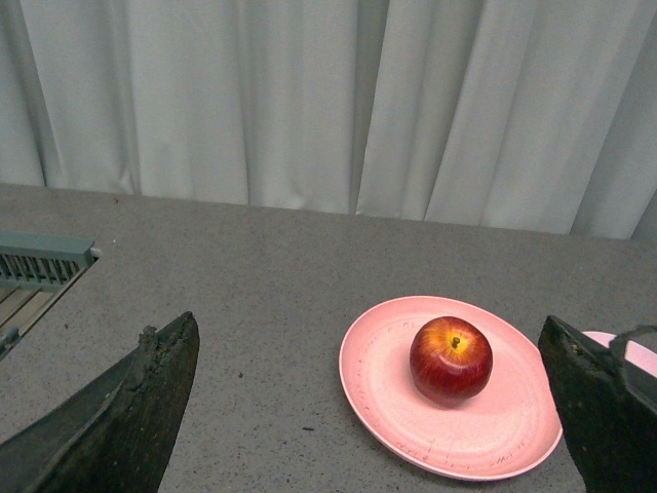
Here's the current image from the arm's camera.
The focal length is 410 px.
Would you say the apple is narrower than 100 mm? Answer: yes
Considering the location of the apple at (450,358), what displacement along the camera's left/right, up/down and forward/back would the plate at (503,431) need to reach it? I need it in millimetres. Roughly is fine. Answer: 55 left, 73 up, 9 back
